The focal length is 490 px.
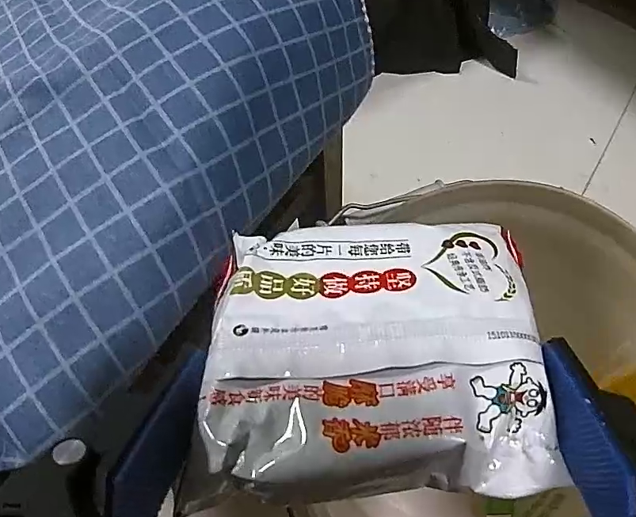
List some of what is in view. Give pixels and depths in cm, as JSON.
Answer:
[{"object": "white snack packet", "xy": [371, 363], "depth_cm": 10.1}, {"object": "blue checked cloth", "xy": [38, 117], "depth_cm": 13.6}]

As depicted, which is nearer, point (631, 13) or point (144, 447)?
point (144, 447)

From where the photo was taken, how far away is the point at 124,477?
7.2 centimetres

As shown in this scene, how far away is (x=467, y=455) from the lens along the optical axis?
0.091 meters

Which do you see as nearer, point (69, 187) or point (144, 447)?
point (144, 447)

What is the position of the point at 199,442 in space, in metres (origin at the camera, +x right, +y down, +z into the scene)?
(-0.026, 0.039, 0.096)

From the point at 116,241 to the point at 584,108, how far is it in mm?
842

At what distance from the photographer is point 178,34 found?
0.482 ft

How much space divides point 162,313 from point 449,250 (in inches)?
3.21

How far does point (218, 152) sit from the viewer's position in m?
0.145

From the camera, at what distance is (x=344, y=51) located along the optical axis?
18.7cm

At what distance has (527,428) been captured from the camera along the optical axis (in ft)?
0.299

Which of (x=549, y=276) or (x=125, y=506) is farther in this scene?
(x=549, y=276)

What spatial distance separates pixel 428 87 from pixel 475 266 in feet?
2.356

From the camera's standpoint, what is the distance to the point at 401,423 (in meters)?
0.094

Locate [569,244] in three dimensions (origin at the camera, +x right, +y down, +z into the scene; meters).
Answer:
(0.163, -0.008, 0.286)

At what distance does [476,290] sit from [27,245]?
122 mm

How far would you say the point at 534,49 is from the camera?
804 millimetres
